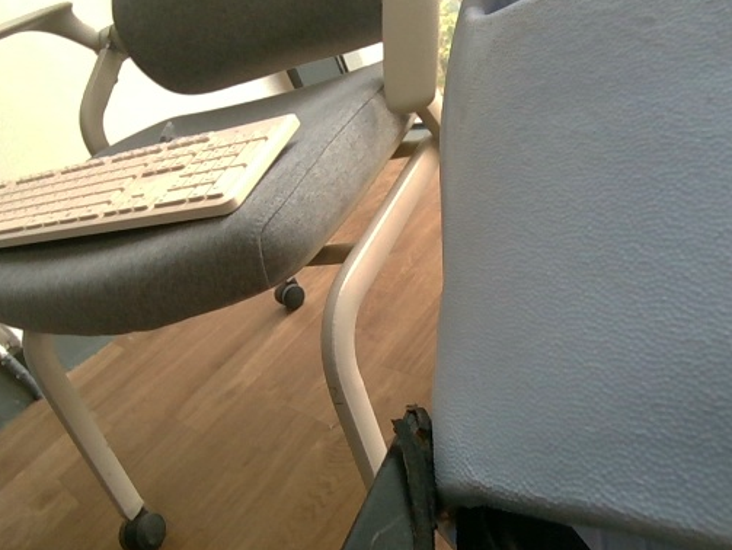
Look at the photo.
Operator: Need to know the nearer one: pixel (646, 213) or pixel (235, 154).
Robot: pixel (646, 213)
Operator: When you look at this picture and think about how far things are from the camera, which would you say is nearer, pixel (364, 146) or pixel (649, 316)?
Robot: pixel (649, 316)
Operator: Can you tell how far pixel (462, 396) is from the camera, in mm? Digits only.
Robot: 77
